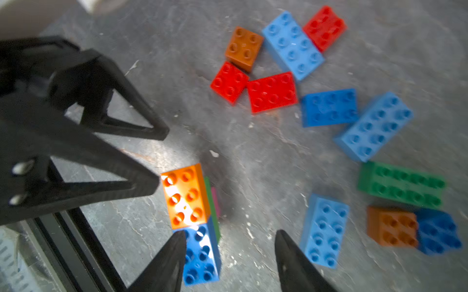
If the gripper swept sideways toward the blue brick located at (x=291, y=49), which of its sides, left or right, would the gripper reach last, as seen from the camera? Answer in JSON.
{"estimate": "right"}

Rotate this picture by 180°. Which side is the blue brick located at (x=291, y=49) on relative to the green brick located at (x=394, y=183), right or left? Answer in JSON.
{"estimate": "right"}

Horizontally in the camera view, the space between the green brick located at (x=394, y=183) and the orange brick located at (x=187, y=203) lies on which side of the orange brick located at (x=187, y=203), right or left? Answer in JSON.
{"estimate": "right"}

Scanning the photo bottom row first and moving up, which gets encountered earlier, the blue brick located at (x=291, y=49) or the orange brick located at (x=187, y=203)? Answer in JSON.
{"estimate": "the orange brick"}

